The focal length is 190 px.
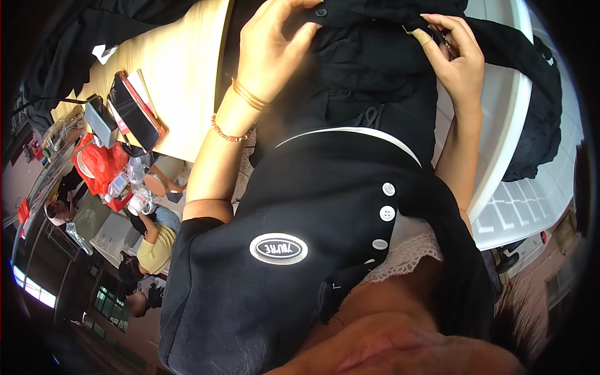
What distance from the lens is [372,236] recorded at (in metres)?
0.141

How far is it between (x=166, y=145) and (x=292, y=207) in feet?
0.975

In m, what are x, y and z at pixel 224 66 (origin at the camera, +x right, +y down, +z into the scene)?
(-0.100, -0.170, 0.213)

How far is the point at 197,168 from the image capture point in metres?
0.247

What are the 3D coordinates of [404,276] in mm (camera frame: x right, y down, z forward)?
(97, 78, 139)

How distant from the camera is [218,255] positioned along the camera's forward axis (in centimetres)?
12.8

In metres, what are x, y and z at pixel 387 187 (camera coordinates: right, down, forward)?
(0.082, -0.002, 0.158)

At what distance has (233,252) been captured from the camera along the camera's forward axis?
131 millimetres

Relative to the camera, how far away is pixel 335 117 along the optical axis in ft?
0.833

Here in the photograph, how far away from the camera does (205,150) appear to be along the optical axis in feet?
0.783

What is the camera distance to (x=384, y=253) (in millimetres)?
130

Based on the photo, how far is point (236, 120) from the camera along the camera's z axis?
0.666 ft

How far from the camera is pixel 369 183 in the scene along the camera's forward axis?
15.9 centimetres
